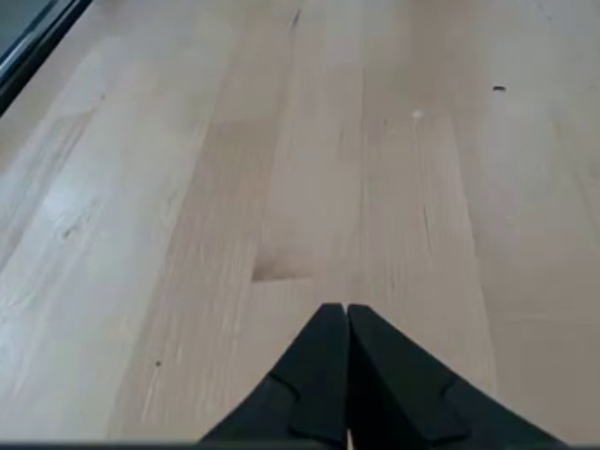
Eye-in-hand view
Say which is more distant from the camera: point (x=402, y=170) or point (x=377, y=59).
point (x=377, y=59)
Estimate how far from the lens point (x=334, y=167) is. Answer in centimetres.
28.8
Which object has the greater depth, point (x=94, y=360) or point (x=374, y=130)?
point (x=374, y=130)
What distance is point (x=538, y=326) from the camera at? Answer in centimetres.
19.8
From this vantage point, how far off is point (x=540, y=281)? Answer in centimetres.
21.2
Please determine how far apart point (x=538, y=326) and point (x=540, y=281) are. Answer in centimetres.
2.1
